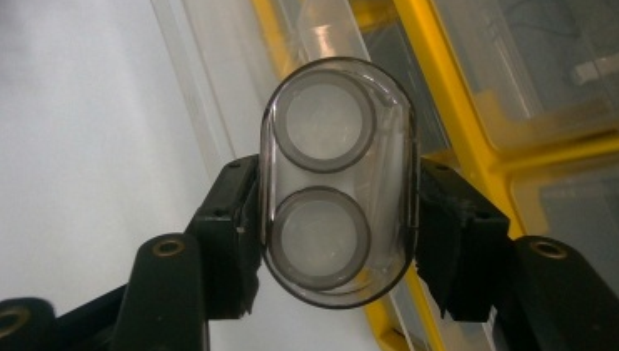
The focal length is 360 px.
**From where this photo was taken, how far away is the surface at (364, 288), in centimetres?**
7.9 cm

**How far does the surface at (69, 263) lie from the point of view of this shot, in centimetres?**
29.3 cm

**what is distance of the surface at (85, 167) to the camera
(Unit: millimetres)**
305 mm

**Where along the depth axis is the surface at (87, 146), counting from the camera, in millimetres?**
307 mm

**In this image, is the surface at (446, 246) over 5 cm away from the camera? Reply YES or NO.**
YES

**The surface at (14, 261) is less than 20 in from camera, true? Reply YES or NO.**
YES

